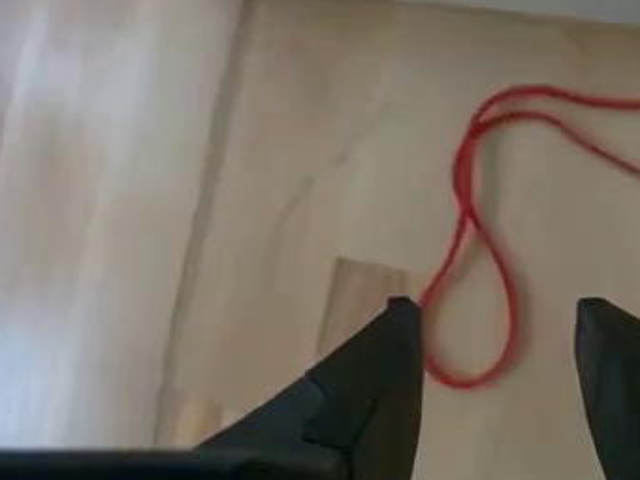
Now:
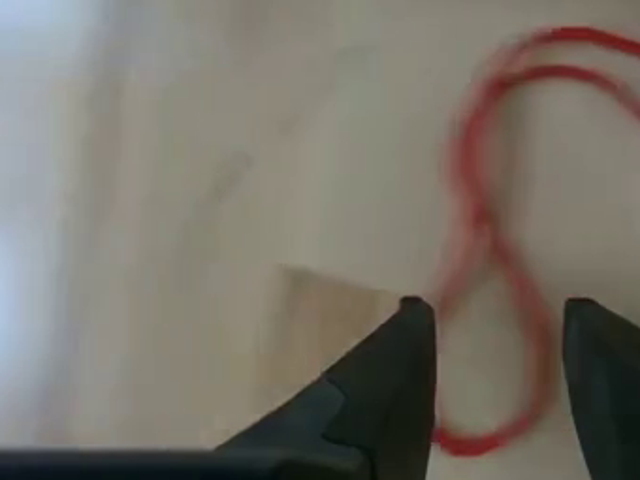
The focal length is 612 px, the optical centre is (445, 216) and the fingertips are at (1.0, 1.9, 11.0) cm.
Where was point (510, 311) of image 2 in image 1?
[497, 279]
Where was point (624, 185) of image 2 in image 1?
[570, 190]
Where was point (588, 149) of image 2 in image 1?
[545, 166]
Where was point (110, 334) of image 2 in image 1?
[211, 306]
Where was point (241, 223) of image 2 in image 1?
[307, 225]
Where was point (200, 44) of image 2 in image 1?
[284, 103]
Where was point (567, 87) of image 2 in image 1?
[530, 125]
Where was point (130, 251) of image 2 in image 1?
[229, 247]
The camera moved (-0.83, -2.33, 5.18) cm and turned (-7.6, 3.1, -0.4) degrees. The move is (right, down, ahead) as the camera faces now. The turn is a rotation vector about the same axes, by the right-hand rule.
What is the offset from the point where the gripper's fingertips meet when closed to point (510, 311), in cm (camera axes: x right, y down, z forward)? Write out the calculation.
Match in image 1: (497, 279)
Lens distortion: small
Corrected for the turn = (497, 279) rotated by (7.6, -3.1, 0.4) degrees = (463, 198)
Shift in y = 198 - 311 = -113 px
Pixels from centre = 198 - 216 = -18 px
Depth = (focal length * move down - pixels from centre * move ahead) / shift = (612 * (-2.33) - (-18) * 5.18) / (-113) = (-1425.96 - (-93.24)) / (-113) = -1332.72 / (-113) = 11.8 cm
Right of the camera = (x - centre x) * depth / focal length = (510 - 445) * 11.8 / 612 = 1.3 cm
Down from the camera = (y - centre y) * depth / focal length = (311 - 216) * 11.8 / 612 = 1.8 cm
Offset = (right, down, depth) - fingertips = (1.3, 1.8, 11.8) - (1.0, 1.9, 11.0) = (0.3, -0.1, 0.8) cm
Would the fingertips close on that exact spot? maybe
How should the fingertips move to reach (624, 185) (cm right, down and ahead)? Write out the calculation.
Match in image 1: (570, 190)
Lens distortion: small
Corrected for the turn = (570, 190) rotated by (7.6, -3.1, 0.4) degrees = (538, 109)
Shift in x = 538 - 624 = -86 px
Pixels from centre = 538 - 445 = 93 px
Depth = (focal length * move right - pixels from centre * move ahead) / shift = (612 * (-0.83) - 93 * 5.18) / (-86) = (-507.96 - 481.74) / (-86) = -989.7 / (-86) = 11.5 cm
Right of the camera = (x - centre x) * depth / focal length = (624 - 445) * 11.5 / 612 = 3.4 cm
Down from the camera = (y - centre y) * depth / focal length = (185 - 216) * 11.5 / 612 = -0.6 cm
Offset = (right, down, depth) - fingertips = (3.4, -0.6, 11.5) - (1.0, 1.9, 11.0) = (2.4, -2.5, 0.5) cm
Would the fingertips close on that exact spot? no
